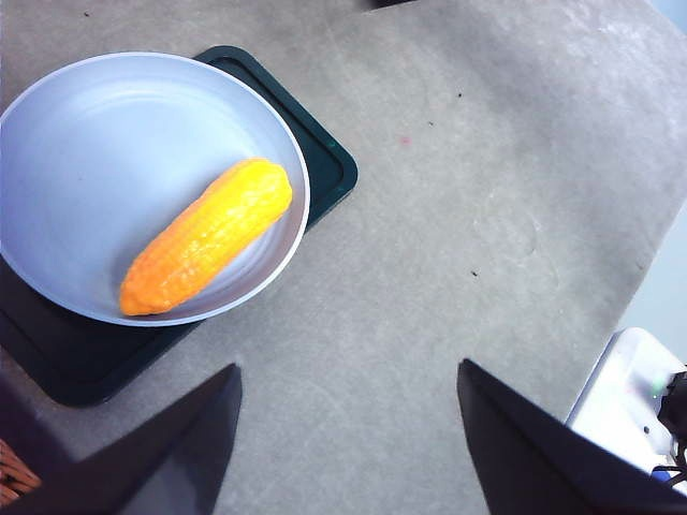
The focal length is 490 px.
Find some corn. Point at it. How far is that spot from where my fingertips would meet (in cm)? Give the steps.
Where the fingertips would meet: at (355, 375), depth ≈ 12.3 cm
Corn: at (206, 237), depth ≈ 29.2 cm
Ahead = object depth - fingertip depth = 29.2 - 12.3 = 16.9 cm
Right of the fingertips ≈ -8.8 cm
Down from the fingertips ≈ -4.2 cm
Distance = sqrt(ahead^2 + right^2 + down^2) = sqrt(16.9^2 + (-8.8)^2 + (-4.2)^2) = 19.5 cm
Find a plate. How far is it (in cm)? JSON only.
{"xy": [98, 141], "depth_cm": 33.4}
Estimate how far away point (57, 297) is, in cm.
26.8
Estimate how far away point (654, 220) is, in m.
0.51
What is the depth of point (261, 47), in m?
0.43
